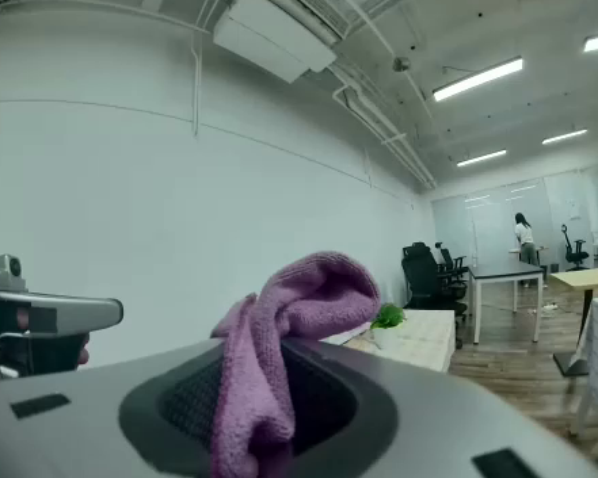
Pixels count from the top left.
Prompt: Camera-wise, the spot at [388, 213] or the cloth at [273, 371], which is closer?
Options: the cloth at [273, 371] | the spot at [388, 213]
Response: the cloth at [273, 371]

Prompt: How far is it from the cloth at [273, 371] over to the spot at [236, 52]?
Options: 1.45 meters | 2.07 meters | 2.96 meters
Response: 2.07 meters

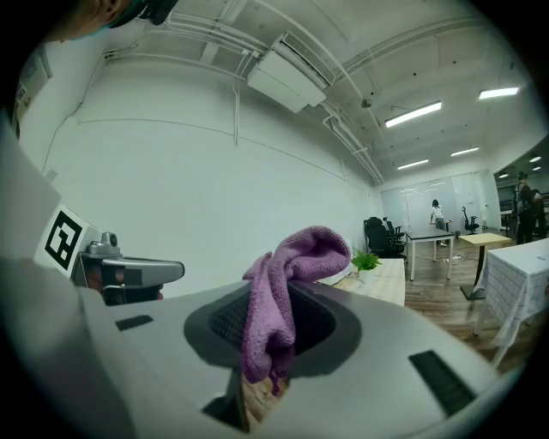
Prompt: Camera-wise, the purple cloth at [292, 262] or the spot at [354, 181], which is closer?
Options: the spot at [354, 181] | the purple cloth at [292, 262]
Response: the purple cloth at [292, 262]

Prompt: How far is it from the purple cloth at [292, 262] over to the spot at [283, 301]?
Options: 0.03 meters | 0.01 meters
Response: 0.03 meters

